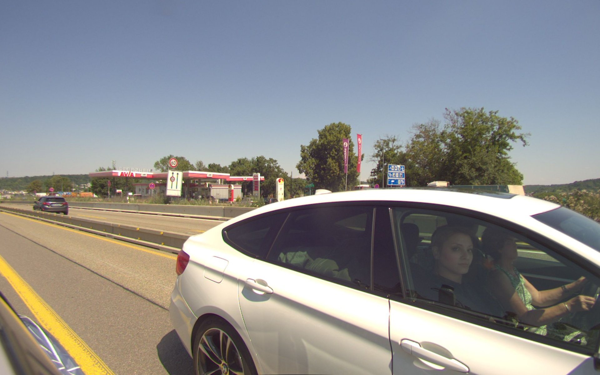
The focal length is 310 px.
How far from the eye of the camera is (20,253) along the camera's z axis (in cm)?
771

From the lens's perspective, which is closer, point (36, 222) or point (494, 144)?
point (36, 222)

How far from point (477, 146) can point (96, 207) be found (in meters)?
48.0

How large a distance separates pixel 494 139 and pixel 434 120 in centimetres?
868

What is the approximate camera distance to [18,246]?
8.82 metres

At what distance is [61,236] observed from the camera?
11326 millimetres

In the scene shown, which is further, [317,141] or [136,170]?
[136,170]

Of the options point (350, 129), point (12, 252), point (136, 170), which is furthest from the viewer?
point (136, 170)

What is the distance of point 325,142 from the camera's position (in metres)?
38.4

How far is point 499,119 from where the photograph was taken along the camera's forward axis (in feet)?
145

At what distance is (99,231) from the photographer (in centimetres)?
1150

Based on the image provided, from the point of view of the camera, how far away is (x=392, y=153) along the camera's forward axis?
55328 mm

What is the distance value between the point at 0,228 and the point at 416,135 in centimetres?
4969

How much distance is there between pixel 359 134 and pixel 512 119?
28.2 m

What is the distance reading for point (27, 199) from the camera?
64.8m

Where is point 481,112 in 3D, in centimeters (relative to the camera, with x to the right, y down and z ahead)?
(2804, -1082, 4704)

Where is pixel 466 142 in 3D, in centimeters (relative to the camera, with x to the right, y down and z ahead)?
(2582, -655, 4716)

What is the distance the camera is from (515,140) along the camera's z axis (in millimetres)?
46759

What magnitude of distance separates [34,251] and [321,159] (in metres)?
34.5

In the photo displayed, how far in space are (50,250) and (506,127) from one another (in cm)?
5390

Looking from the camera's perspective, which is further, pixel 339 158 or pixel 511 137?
pixel 511 137

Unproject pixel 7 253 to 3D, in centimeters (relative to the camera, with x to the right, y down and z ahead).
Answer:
(-724, 164, 786)

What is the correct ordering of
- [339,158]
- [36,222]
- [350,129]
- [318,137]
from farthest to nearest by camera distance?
1. [318,137]
2. [350,129]
3. [339,158]
4. [36,222]
